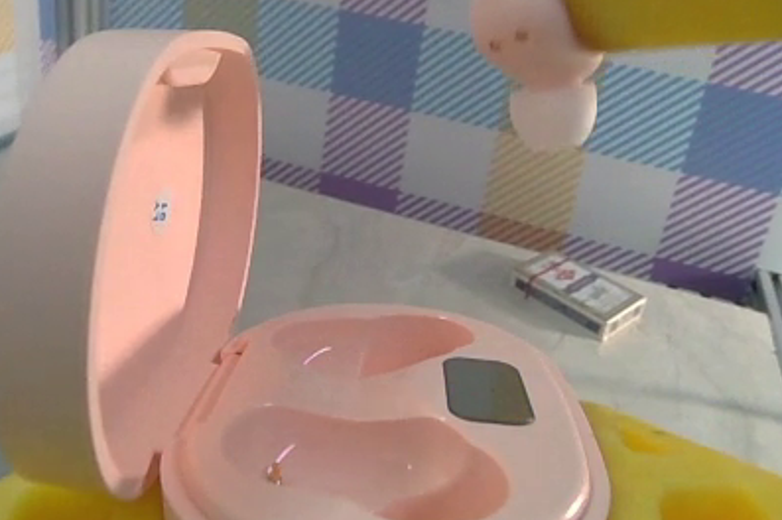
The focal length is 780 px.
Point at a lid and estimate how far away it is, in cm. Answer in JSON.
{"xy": [140, 237], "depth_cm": 8.0}
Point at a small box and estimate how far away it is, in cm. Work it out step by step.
Location: (570, 286)
Edges: (526, 262), (631, 324)
Apparent span = √((631 − 526)² + (324 − 262)²) = 122 px
Actual span ≈ 9.4 cm
Depth = focal length × actual span / apparent span = 780 × 9.4 / 122 = 60.1 cm
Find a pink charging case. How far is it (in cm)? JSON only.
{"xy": [377, 469], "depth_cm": 6.8}
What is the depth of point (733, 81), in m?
0.68
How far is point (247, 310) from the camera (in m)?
0.56
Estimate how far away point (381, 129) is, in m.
0.80
